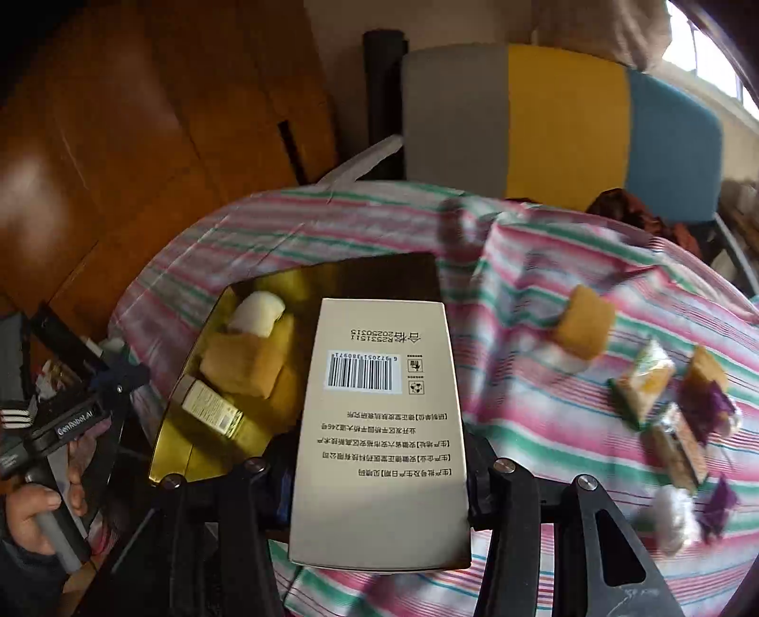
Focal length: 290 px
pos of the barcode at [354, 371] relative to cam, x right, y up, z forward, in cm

(-0.8, -1.3, 9.2)

